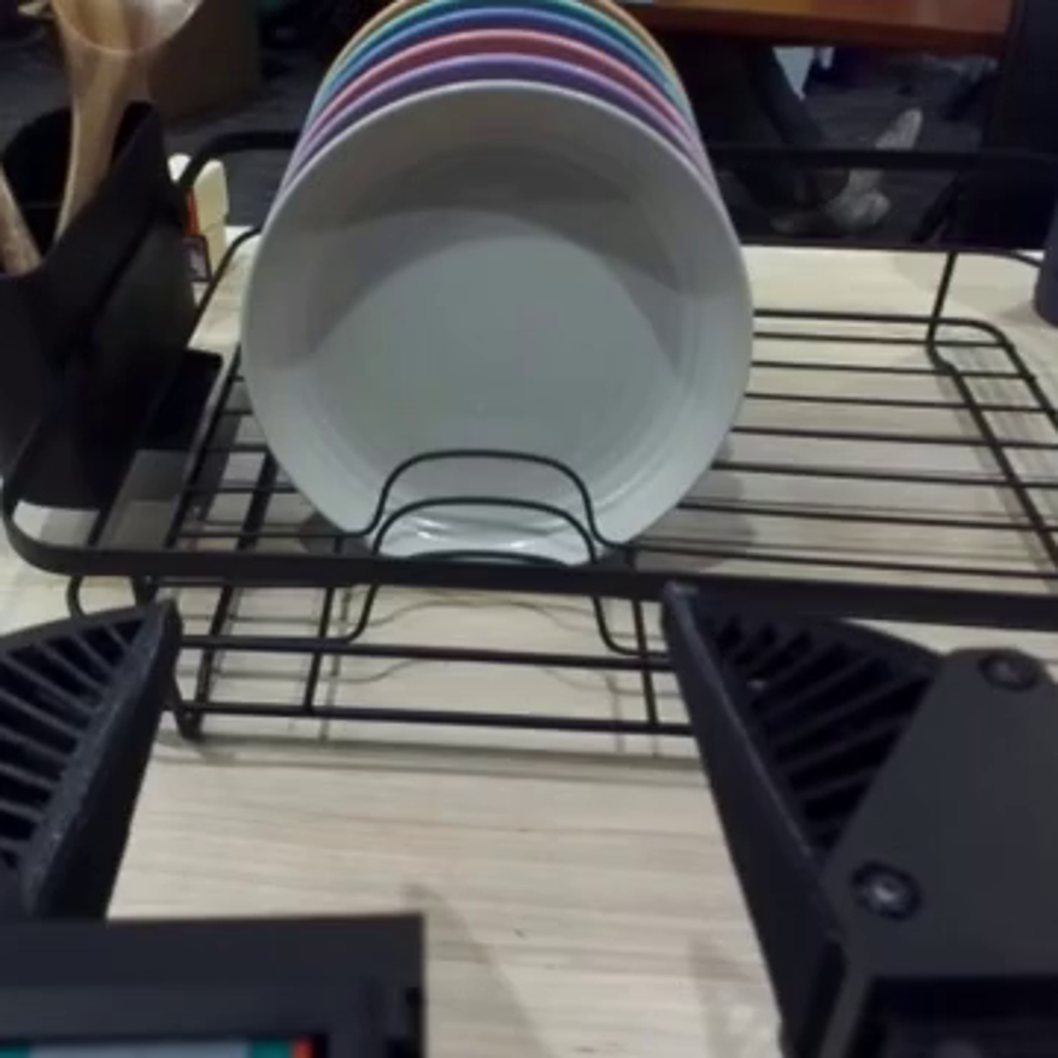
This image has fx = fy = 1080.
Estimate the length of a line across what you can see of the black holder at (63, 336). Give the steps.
Real size ≈ 12.9 cm
Opposite edges: (9, 149), (149, 447)
Size in pixels = sqrt((149 - 9)^2 + (447 - 149)^2) = 329 px
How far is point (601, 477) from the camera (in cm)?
40.2
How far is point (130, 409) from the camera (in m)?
0.41
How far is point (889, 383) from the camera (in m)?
0.52
